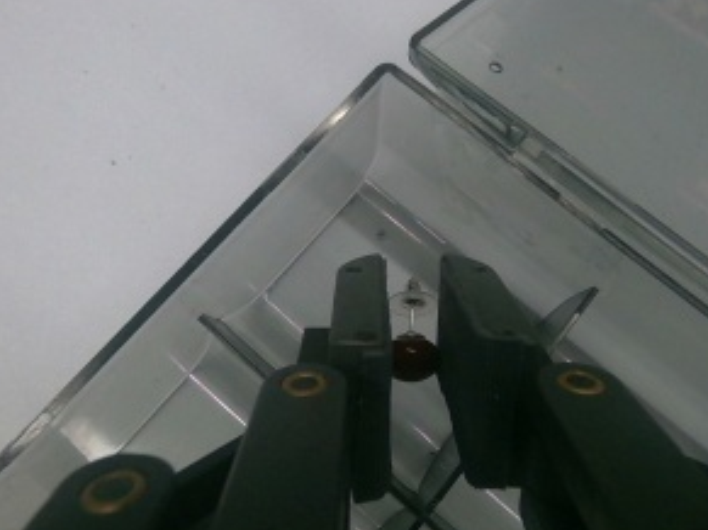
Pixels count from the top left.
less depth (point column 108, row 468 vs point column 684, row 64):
point column 108, row 468
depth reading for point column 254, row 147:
5.6 inches
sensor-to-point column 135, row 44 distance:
5.9 inches
